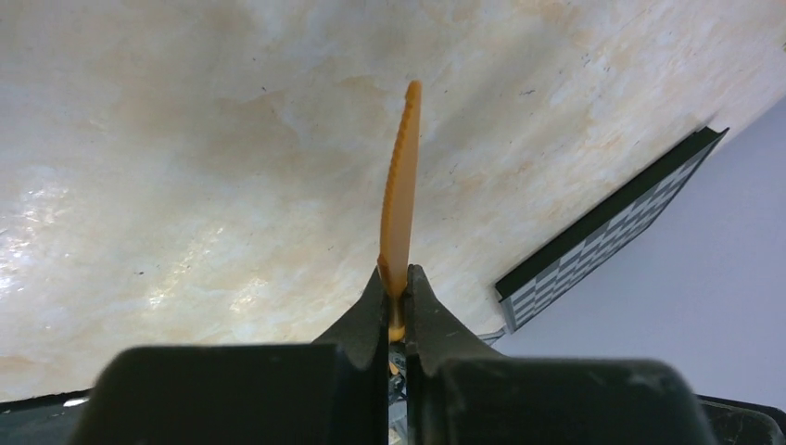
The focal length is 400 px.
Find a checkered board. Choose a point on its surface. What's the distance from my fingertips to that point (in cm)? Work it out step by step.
Where the fingertips would meet: at (399, 274), depth ≈ 14.9 cm
Checkered board: at (623, 215), depth ≈ 47.2 cm
Ahead = object depth - fingertip depth = 47.2 - 14.9 = 32.3 cm
Right of the fingertips ≈ 26.5 cm
Down from the fingertips ≈ -2.8 cm
Distance = sqrt(ahead^2 + right^2 + down^2) = sqrt(32.3^2 + 26.5^2 + (-2.8)^2) = 41.9 cm
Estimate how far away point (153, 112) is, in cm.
10.3
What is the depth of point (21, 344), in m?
0.14
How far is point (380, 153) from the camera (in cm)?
16.8
